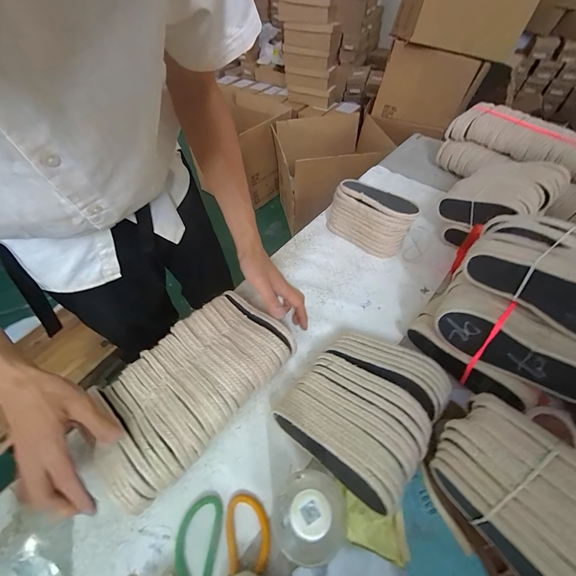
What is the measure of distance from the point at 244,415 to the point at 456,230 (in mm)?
538

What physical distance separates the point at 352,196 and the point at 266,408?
0.420 m

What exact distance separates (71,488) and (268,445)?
0.221 metres

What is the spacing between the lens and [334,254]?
609mm

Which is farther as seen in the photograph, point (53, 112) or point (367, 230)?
point (367, 230)

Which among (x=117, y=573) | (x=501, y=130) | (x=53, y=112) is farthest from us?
(x=501, y=130)

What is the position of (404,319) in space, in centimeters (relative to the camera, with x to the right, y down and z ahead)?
(20.8, 5.7, 50.6)

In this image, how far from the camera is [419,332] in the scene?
439 millimetres

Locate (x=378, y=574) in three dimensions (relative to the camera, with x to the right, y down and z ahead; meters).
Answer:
(0.095, 0.300, 0.297)

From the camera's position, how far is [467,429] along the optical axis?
0.305m

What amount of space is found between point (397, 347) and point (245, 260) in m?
0.256

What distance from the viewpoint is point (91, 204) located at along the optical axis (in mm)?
305

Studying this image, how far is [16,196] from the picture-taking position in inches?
10.14

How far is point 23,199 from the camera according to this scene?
26.3 centimetres

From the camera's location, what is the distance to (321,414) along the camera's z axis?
352 mm

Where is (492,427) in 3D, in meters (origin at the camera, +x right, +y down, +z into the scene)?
(0.215, 0.147, 0.298)

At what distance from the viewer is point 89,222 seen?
33.2cm

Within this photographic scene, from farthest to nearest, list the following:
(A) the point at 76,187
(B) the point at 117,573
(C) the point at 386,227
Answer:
(C) the point at 386,227, (B) the point at 117,573, (A) the point at 76,187

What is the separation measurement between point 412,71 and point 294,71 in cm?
59.2

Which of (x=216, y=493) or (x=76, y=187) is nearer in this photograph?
(x=76, y=187)

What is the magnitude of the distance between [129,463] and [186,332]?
0.569 ft

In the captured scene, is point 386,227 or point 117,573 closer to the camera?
point 117,573

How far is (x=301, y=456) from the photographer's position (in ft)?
1.243
